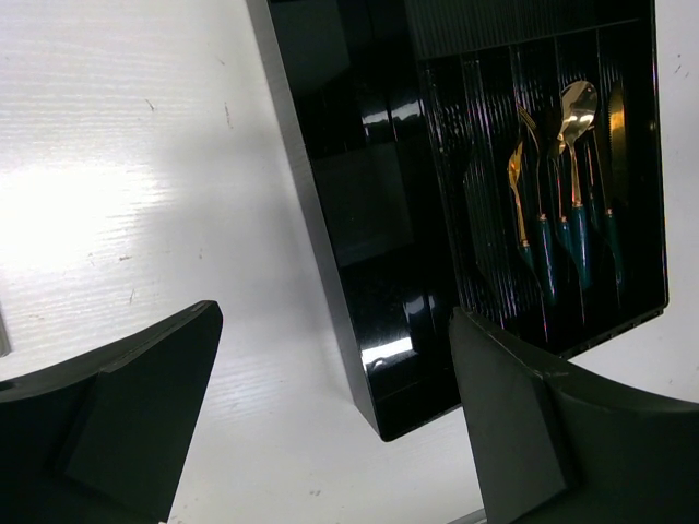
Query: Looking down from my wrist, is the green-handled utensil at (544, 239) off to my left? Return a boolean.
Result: false
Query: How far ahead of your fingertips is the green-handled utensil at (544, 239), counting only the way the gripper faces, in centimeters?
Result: ~17.0 centimeters
